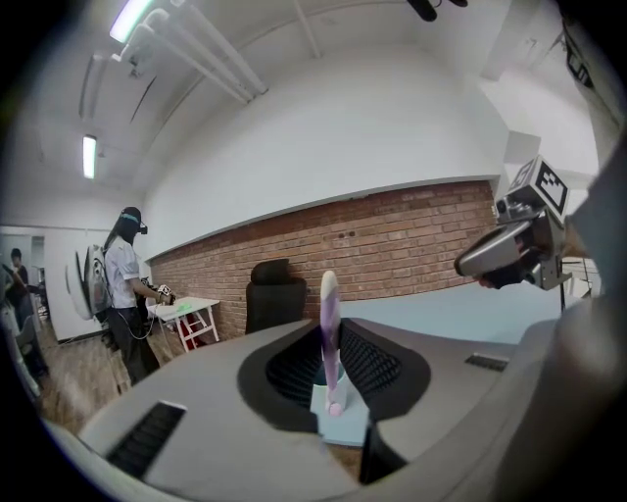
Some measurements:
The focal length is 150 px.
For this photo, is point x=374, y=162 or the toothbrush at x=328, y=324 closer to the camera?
The toothbrush at x=328, y=324
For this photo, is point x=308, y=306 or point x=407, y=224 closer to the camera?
Point x=407, y=224
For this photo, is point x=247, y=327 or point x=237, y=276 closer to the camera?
Point x=247, y=327
